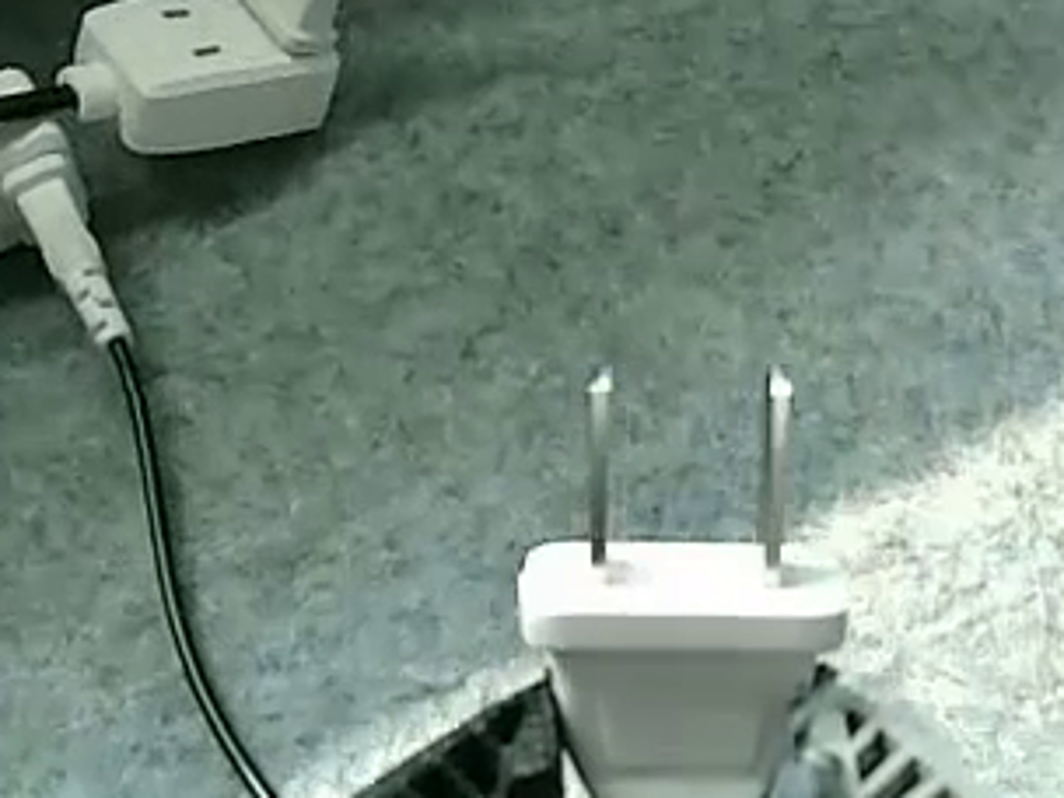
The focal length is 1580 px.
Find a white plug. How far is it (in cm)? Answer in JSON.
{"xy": [677, 680], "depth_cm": 11.9}
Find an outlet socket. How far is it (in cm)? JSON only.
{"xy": [204, 68], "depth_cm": 32.5}
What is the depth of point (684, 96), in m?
0.371
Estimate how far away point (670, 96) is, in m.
0.371
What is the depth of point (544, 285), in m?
0.343
